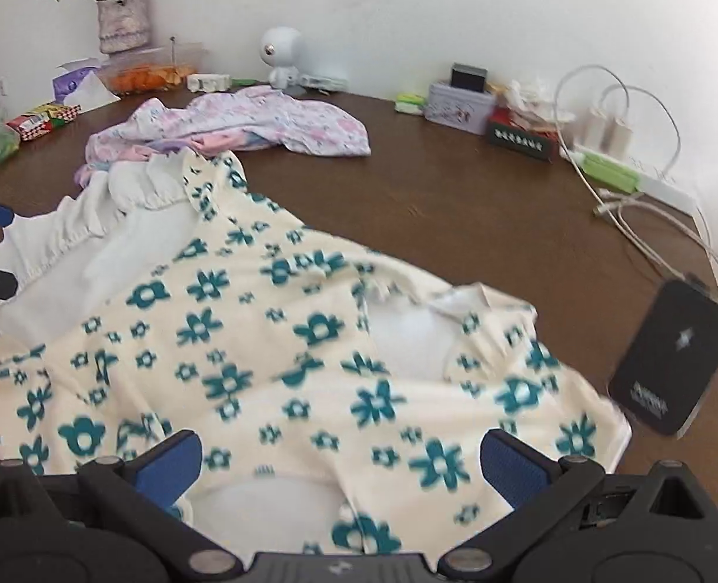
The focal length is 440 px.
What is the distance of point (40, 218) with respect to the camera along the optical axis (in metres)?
0.375

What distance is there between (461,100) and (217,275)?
494 mm

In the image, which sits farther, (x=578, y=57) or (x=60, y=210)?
(x=578, y=57)

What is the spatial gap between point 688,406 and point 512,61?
0.605 meters

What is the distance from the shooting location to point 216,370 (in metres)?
0.261

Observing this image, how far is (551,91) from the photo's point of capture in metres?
0.606

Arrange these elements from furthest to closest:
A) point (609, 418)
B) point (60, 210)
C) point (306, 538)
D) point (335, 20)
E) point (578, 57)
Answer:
1. point (335, 20)
2. point (578, 57)
3. point (60, 210)
4. point (609, 418)
5. point (306, 538)

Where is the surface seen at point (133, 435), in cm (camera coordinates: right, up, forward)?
(-12.3, -7.6, 20.7)

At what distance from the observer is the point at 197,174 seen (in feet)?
1.402

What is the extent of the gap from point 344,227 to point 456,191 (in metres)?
0.150

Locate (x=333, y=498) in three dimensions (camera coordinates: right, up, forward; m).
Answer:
(-0.012, -0.103, 0.202)

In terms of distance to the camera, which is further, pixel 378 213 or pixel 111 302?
pixel 378 213

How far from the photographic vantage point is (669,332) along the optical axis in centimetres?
21.9

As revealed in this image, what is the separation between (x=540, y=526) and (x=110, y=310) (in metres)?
0.312

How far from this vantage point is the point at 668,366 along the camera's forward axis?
0.216 meters

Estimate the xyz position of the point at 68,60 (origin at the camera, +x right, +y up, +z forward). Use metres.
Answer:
(-1.000, 0.841, 1.139)

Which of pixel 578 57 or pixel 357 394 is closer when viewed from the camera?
pixel 357 394

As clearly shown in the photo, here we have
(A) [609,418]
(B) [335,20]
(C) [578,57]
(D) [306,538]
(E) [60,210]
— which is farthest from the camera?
(B) [335,20]

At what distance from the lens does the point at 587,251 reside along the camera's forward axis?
40.8 centimetres

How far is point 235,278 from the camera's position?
1.062 feet

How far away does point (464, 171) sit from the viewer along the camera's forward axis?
52.1 centimetres

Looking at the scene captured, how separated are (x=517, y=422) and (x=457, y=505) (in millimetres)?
67

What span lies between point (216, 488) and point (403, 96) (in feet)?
2.259
